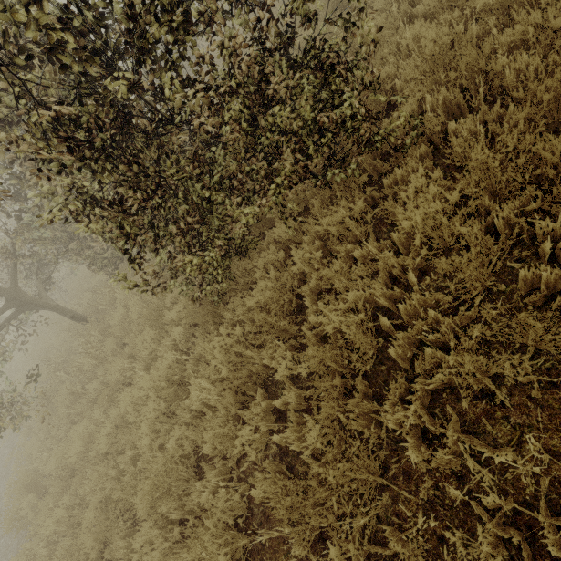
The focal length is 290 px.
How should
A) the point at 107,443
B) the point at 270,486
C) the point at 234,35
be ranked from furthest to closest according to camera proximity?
the point at 107,443
the point at 270,486
the point at 234,35

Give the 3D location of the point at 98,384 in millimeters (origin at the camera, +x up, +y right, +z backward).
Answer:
(-2525, -4406, -7153)

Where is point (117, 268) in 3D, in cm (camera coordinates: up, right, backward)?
(36, -493, -888)

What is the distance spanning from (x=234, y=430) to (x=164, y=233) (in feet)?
8.27

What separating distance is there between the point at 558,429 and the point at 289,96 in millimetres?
3499

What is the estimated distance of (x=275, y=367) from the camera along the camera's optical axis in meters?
3.74

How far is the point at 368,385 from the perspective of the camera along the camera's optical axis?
9.86ft

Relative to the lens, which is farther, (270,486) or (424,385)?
(270,486)

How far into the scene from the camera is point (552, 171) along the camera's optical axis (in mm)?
2290

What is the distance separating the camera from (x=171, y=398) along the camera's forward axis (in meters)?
4.72

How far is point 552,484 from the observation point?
75.2 inches

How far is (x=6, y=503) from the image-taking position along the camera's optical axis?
8717 mm

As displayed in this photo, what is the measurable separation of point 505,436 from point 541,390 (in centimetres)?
43

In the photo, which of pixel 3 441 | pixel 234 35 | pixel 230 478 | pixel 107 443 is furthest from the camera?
pixel 3 441

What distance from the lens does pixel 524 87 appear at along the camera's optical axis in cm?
304

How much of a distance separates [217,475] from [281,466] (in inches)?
37.6

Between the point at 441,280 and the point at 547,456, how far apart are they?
1.59 m

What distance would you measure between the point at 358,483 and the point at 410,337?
1304 mm

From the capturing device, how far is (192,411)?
15.0 feet

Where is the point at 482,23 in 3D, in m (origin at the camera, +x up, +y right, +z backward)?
(3.53, 2.76, -3.95)

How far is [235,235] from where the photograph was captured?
3600 millimetres

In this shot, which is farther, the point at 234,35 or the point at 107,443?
the point at 107,443
